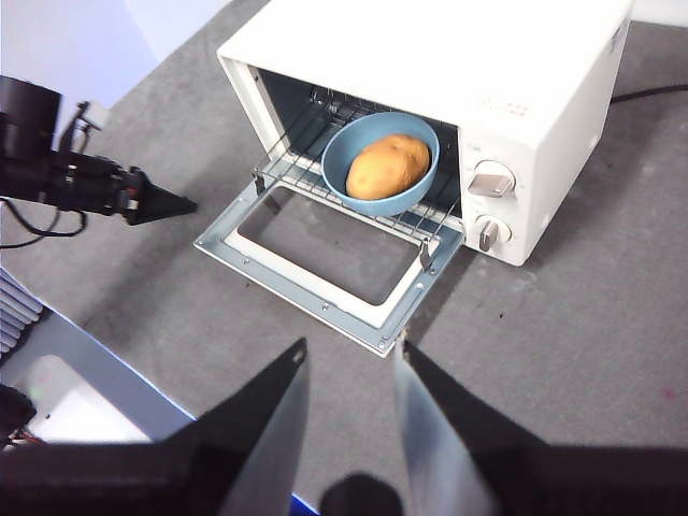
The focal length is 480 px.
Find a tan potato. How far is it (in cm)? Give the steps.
Pixel: (392, 163)
Endpoints: (346, 185), (427, 149)
Apparent span = sqrt((427 - 346)**2 + (185 - 149)**2) = 89 px
Actual span ~ 8.9 cm
Distance = focal length * actual span / apparent span = 480 * 8.9 / 89 = 48.0 cm
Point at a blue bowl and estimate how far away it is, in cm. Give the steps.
Pixel: (371, 128)
Endpoints: (321, 163), (436, 163)
Apparent span = 436 - 321 = 115 px
Actual span ~ 11.5 cm
Distance = focal length * actual span / apparent span = 480 * 11.5 / 115 = 48.0 cm
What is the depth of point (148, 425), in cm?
53.3
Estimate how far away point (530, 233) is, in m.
0.47
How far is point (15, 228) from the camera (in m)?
0.75
